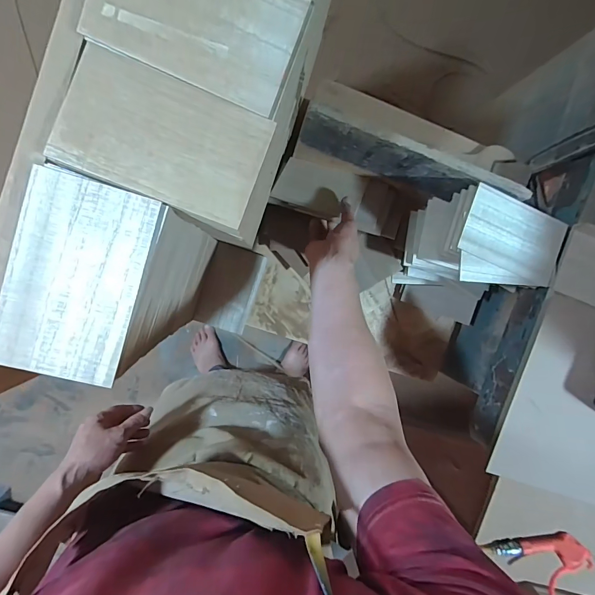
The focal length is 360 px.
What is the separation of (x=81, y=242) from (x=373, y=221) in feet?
1.521

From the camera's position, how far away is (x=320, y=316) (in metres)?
0.471

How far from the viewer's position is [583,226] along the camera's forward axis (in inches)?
20.52

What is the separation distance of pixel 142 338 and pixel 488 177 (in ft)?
1.622

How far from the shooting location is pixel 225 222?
294mm

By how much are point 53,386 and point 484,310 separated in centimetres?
142.4

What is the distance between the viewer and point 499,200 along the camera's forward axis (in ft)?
1.662

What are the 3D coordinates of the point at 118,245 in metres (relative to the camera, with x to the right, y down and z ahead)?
(-0.144, -0.042, 0.286)

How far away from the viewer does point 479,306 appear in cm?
79.3

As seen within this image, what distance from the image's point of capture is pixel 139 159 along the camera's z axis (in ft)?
0.943

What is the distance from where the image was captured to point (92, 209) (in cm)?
28.2

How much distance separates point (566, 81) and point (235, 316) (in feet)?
2.828

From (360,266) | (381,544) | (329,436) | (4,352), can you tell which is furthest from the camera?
(360,266)

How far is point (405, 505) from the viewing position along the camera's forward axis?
0.849 feet

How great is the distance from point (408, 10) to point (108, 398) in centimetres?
170.4

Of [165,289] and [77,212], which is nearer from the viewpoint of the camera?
[77,212]

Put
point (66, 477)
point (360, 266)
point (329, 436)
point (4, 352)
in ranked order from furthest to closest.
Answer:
point (360, 266), point (66, 477), point (329, 436), point (4, 352)

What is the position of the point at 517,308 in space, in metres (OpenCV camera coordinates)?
(0.375, 0.019, 0.607)

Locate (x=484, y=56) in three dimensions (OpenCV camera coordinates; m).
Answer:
(0.574, -0.738, 1.091)

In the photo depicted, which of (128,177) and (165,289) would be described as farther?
(165,289)

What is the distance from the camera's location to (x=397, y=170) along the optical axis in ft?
1.884

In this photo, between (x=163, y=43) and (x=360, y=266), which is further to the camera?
(x=360, y=266)

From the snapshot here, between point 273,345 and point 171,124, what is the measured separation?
44.71 inches
